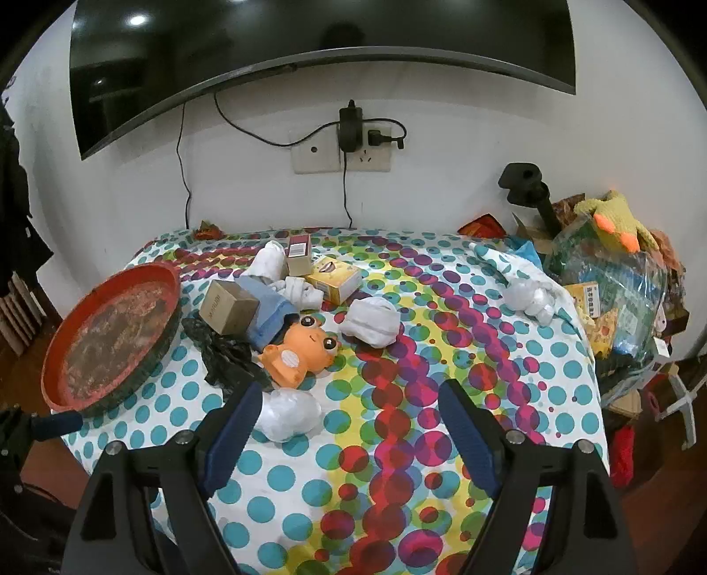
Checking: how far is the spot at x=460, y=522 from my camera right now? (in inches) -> Maybe 5.9 in.
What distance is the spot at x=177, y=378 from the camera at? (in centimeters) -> Its depth is about 27.0 cm.
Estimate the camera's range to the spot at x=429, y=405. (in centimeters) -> That's 23.5 cm.
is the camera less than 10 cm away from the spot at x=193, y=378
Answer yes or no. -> No.
